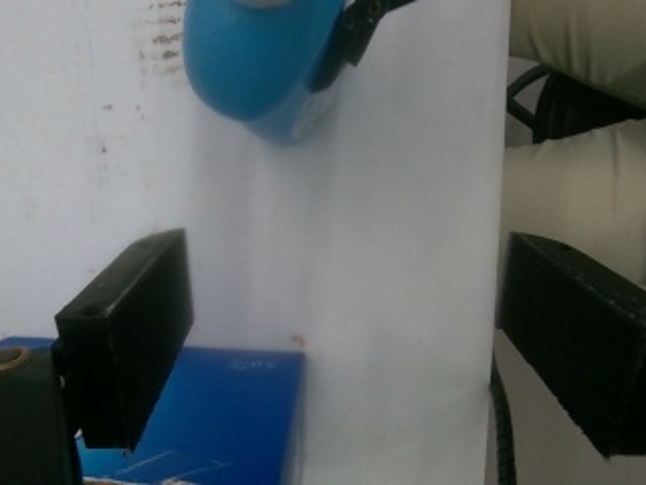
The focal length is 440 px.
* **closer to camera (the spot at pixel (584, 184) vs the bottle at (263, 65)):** The bottle at (263, 65).
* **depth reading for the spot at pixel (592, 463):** 992 mm.
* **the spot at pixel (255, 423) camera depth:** 243 mm.
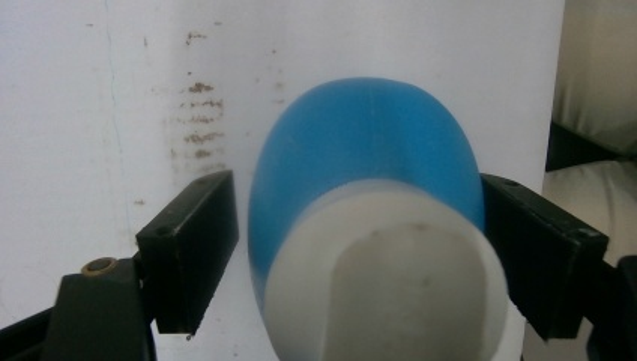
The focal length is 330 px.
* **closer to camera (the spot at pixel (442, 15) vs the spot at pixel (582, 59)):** The spot at pixel (442, 15).
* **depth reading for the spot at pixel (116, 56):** 221 mm.
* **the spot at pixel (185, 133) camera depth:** 228 mm.
